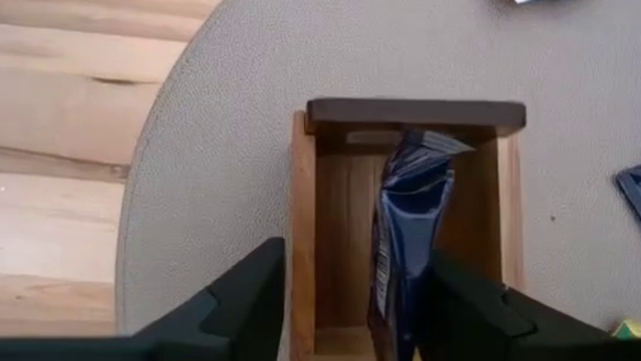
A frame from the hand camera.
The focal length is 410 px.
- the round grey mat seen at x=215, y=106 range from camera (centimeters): 19
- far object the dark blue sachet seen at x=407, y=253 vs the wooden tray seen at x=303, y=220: wooden tray
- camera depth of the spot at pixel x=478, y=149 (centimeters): 15
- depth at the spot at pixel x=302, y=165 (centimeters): 13
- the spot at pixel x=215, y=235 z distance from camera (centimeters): 18
